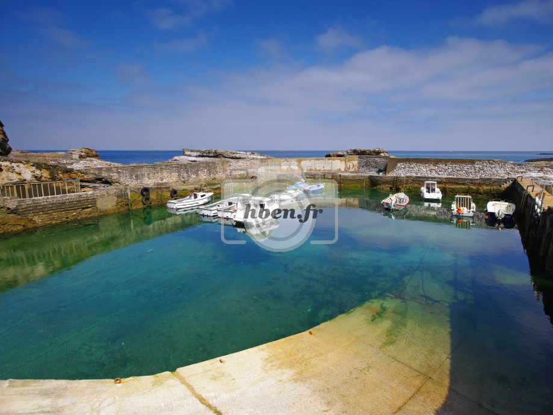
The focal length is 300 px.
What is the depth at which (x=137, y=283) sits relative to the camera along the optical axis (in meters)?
9.45

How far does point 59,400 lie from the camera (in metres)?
3.44

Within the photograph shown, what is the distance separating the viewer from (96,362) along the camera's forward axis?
582 centimetres

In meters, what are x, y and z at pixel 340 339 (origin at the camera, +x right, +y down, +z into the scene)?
(1.14, 2.35, 5.38)

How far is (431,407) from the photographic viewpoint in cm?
383

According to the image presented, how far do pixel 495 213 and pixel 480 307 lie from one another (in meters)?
11.1

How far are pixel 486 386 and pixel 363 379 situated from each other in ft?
6.04

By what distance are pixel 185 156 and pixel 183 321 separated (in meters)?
27.8

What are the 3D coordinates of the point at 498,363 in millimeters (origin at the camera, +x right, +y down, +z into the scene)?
(3719, 2611, 5045)

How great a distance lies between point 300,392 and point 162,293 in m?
5.91

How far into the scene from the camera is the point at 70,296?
8.63 meters

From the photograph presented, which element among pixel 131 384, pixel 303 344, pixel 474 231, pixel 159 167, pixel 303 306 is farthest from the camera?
pixel 159 167

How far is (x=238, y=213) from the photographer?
16.0 m

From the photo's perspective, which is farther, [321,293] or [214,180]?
[214,180]

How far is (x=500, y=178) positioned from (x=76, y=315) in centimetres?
2784

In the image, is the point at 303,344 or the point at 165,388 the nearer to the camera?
the point at 165,388

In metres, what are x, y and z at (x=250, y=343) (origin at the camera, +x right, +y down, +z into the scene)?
(-0.54, 2.78, 6.21)

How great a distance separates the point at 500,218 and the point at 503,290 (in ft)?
30.9

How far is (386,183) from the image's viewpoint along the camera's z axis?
2687 centimetres

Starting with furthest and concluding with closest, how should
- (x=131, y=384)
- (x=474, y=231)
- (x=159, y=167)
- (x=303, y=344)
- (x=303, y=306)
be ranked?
(x=159, y=167), (x=474, y=231), (x=303, y=306), (x=303, y=344), (x=131, y=384)

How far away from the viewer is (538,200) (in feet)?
38.1

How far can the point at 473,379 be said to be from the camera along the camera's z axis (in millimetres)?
4525

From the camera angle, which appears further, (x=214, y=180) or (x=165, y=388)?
(x=214, y=180)
